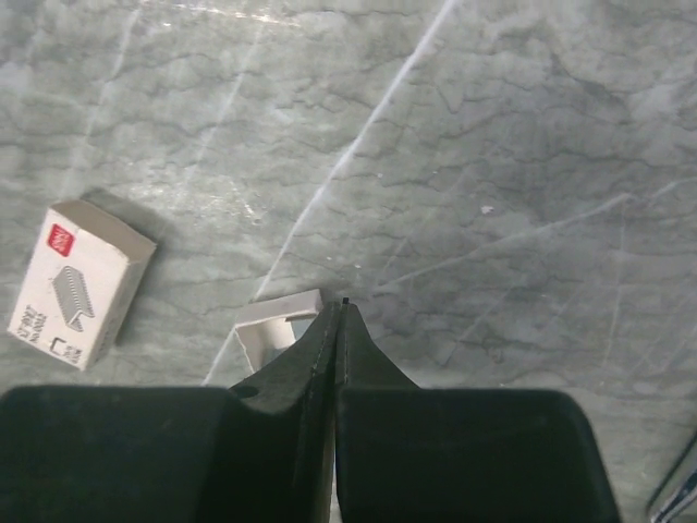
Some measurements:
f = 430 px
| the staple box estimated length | 54 millimeters. |
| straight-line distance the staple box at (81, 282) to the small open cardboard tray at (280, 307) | 65 millimeters. |
